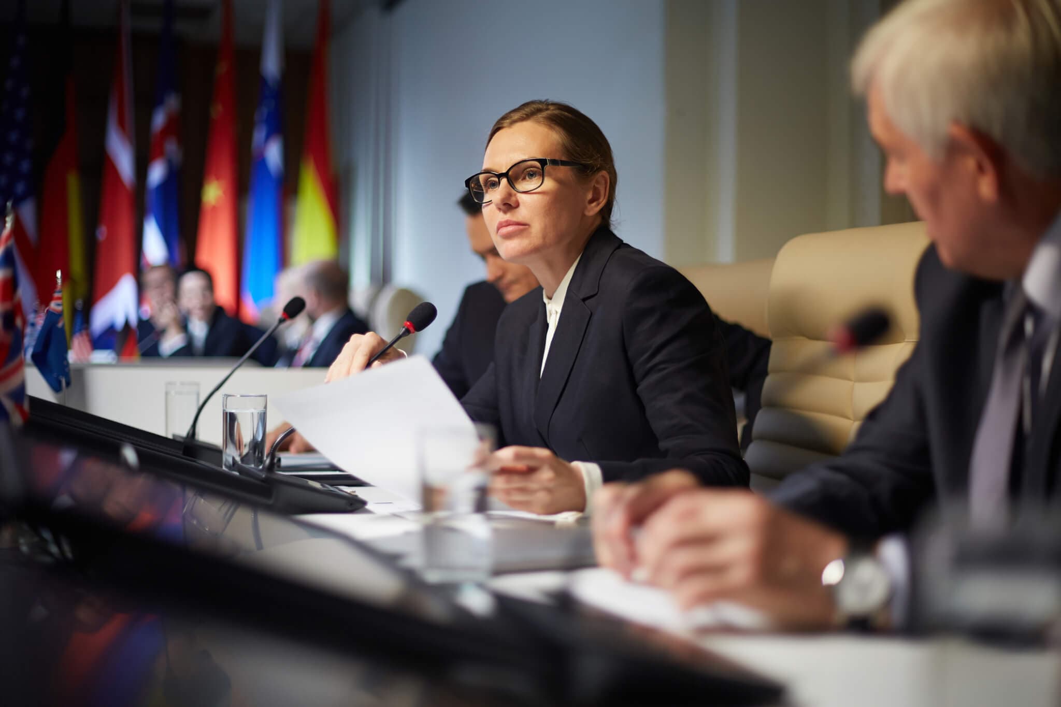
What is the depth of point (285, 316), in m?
1.745
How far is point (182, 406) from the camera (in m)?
2.023
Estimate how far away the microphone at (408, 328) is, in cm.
158.3
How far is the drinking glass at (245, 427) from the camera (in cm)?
139.0
